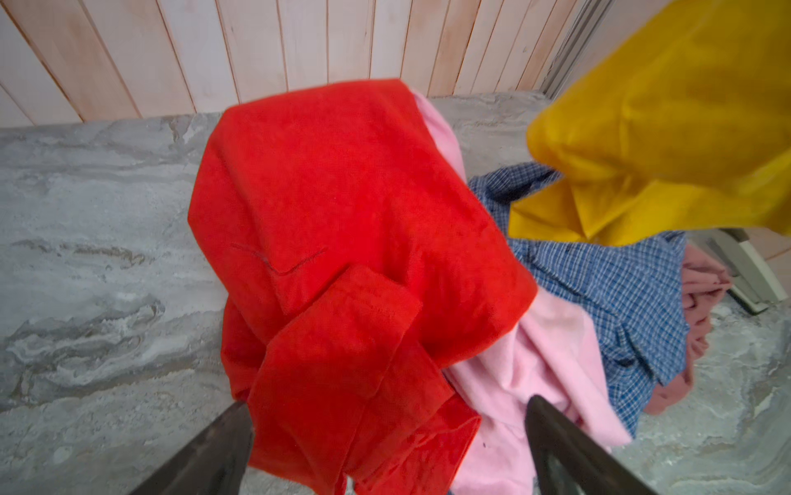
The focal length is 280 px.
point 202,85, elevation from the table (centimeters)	2.4
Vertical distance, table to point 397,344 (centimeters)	12.4
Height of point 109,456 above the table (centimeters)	0.0
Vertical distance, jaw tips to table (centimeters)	16.4
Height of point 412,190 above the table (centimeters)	14.4
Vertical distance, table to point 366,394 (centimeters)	10.3
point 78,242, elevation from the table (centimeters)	0.0
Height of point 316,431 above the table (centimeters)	8.3
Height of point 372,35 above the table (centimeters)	8.5
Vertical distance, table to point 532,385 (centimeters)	11.6
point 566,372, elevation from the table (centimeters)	12.3
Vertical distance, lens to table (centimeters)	26.9
